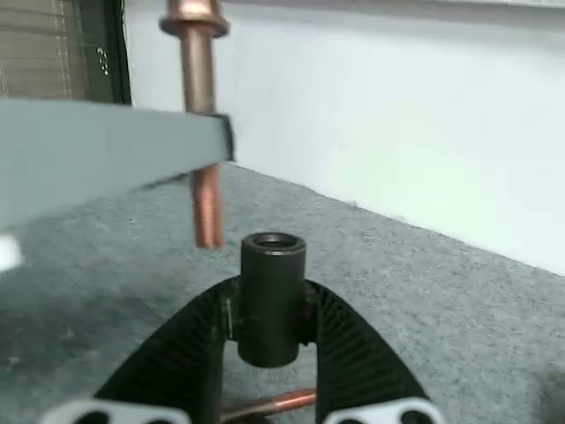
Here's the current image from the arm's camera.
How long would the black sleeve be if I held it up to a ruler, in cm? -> about 4.0 centimetres
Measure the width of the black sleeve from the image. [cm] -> about 2.0 centimetres
